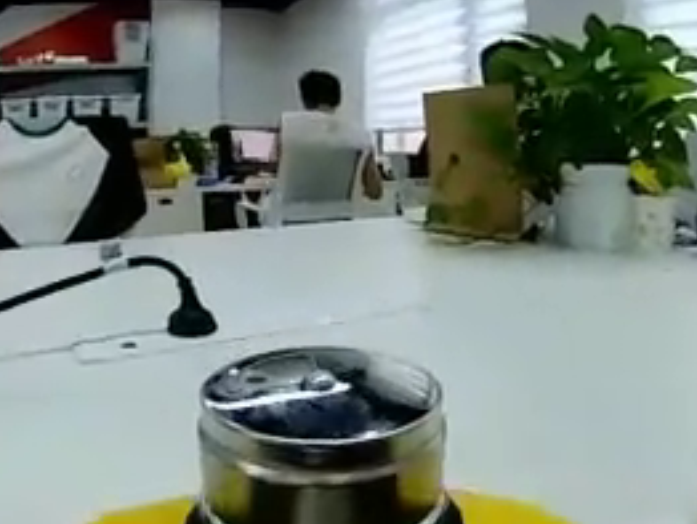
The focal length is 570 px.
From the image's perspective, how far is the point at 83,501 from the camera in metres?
0.190

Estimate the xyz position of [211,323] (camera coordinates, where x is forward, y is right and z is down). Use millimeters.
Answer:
(402, -101, 45)

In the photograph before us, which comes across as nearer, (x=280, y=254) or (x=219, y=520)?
(x=219, y=520)

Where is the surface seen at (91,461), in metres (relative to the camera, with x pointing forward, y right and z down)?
(0.221, -0.114, 0.090)

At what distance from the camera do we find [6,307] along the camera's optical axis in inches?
12.67

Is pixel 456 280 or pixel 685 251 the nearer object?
pixel 456 280

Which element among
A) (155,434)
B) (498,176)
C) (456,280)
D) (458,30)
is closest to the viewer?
(155,434)

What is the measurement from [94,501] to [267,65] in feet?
18.152

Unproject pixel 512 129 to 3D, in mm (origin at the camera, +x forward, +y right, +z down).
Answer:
(775, 239, -192)

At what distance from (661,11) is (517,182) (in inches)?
77.81

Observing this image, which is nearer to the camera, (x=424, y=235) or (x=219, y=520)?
(x=219, y=520)

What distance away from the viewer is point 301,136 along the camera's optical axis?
2387 mm

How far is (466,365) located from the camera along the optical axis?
0.349m

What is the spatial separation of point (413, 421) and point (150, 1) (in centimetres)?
545.0

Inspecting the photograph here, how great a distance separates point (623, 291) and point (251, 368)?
531 millimetres

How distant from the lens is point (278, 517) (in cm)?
8.0

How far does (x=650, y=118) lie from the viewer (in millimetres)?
711

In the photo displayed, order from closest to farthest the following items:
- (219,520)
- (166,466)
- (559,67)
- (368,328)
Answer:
(219,520) < (166,466) < (368,328) < (559,67)

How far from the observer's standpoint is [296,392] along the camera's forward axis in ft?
0.299

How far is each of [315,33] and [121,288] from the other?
4.709 m

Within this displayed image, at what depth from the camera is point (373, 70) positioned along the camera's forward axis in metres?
4.120

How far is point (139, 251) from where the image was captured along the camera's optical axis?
0.798 meters

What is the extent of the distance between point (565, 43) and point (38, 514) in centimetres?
87.9
